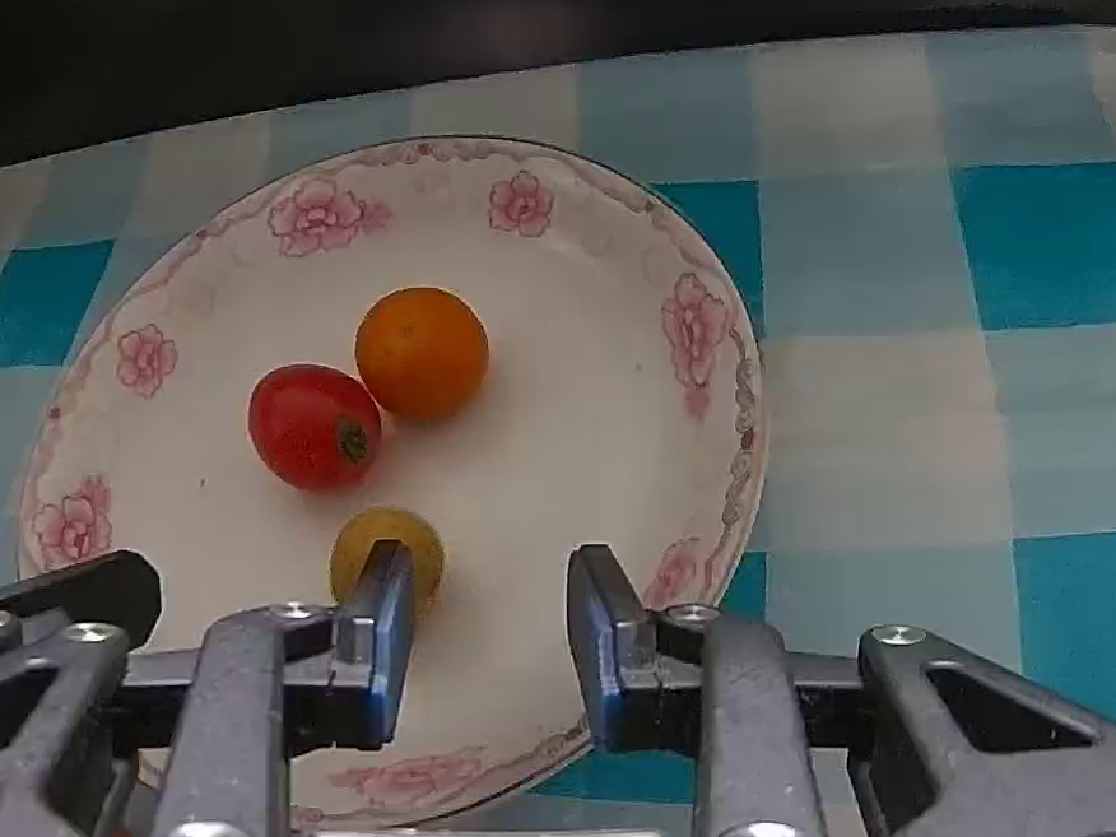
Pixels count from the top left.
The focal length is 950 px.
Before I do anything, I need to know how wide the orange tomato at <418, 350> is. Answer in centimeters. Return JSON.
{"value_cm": 3.1}
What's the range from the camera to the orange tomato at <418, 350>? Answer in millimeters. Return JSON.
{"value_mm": 222}
